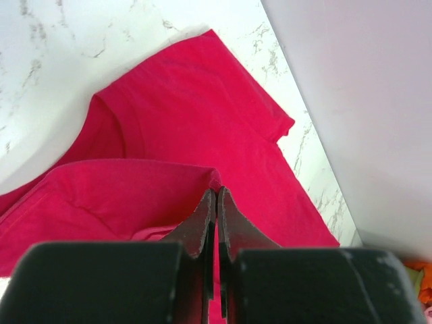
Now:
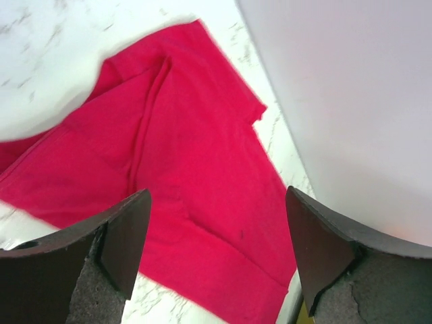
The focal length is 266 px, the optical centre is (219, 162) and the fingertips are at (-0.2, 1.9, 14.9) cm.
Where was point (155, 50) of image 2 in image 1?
[156, 74]
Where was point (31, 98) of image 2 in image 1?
[7, 148]
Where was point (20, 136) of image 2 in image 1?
out of view
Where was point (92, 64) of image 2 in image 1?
[79, 100]
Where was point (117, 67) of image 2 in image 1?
[107, 103]
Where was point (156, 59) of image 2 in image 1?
[158, 85]
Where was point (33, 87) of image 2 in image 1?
[9, 136]
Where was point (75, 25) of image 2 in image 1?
[58, 56]
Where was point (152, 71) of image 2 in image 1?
[151, 101]
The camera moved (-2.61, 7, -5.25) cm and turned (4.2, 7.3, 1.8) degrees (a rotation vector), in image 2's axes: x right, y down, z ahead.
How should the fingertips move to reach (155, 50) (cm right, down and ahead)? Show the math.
Match in image 1: (156, 74)
Lens distortion: small
With the camera's turn undone = (156, 74) rotated by (-4.2, -7.3, -1.8) degrees = (118, 95)
Parallax in y = 95 − 50 = 45 px
Pixels from centre = 95 − 162 = -67 px
Depth = (focal length × move down − pixels from centre × move ahead) / parallax = (266 × 7 − (-67) × (-5.25)) / 45 = (1862 − 351.75) / 45 = 1510.25 / 45 = 33.6 cm
Right of the camera ≈ -8.2 cm
Down from the camera ≈ -14.4 cm
From the fingertips = (right, down, depth) − fingertips = (-8.2, -14.4, 33.6) − (-0.2, 1.9, 14.9) = (-8.0, -16.3, 18.7) cm
Would the fingertips close on that exact spot? no
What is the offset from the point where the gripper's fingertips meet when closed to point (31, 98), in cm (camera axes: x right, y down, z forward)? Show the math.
Match in image 1: (7, 148)
Lens distortion: small
With the camera's turn undone = (7, 148) rotated by (-4.2, -7.3, -1.8) degrees = (-55, 175)
Parallax in x = -55 − 31 = -86 px
Pixels from centre = -55 − 219 = -274 px
Depth = (focal length × move right − pixels from centre × move ahead) / parallax = (266 × (-2.61) − (-274) × (-5.25)) / (-86) = (-694.26 − 1438.5) / (-86) = -2132.76 / (-86) = 24.8 cm
Right of the camera ≈ -17.9 cm
Down from the camera ≈ -6.1 cm
From the fingertips = (right, down, depth) − fingertips = (-17.9, -6.1, 24.8) − (-0.2, 1.9, 14.9) = (-17.7, -8.0, 9.9) cm
Would the fingertips close on that exact spot? no
